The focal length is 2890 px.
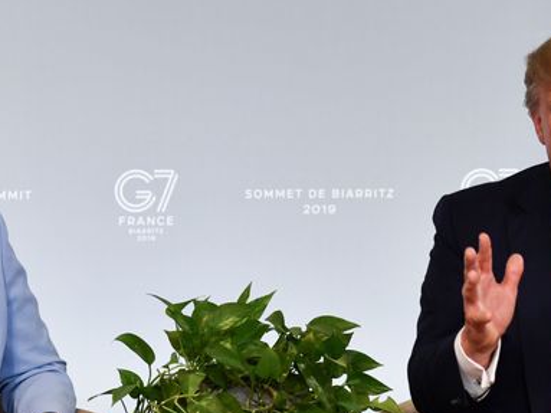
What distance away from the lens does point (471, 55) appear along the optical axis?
880cm

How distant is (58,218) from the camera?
878cm

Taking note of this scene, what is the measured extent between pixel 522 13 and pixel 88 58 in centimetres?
133

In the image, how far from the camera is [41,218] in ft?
28.8

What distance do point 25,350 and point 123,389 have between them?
277 millimetres

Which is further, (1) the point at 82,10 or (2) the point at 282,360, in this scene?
(1) the point at 82,10

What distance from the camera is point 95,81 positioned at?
8.68m

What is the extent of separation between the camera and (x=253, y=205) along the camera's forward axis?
347 inches

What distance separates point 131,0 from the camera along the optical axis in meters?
8.64

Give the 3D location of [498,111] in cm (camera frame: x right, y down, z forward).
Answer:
(68, -29, 886)

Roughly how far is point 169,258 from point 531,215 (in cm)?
347

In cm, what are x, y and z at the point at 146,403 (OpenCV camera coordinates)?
(-29, 45, 655)

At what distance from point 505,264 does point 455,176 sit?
3.44 m

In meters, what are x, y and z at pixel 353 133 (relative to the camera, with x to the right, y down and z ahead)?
(0.24, -0.22, 8.77)

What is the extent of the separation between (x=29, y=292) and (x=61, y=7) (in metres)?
2.72

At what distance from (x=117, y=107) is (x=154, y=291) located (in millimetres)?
586

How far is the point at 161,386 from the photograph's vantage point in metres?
6.03

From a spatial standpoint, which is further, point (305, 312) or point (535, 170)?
point (305, 312)

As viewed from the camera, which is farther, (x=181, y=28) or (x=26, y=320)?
(x=181, y=28)

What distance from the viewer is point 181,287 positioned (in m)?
8.87

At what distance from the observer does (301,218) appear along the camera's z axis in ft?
29.0
